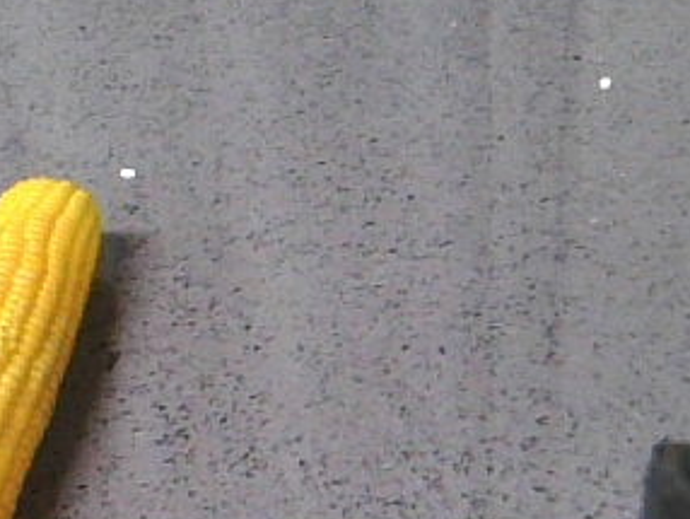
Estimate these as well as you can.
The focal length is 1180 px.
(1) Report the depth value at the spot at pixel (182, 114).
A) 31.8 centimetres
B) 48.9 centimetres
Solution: B)
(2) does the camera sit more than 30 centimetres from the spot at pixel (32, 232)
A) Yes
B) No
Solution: A)
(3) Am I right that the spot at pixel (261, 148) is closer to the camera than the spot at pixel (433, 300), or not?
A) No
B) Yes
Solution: A)
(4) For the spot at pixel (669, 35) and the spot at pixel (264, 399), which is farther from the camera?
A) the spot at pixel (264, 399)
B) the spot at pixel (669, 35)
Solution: B)
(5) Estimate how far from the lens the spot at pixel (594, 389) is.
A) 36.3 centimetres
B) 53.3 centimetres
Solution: A)
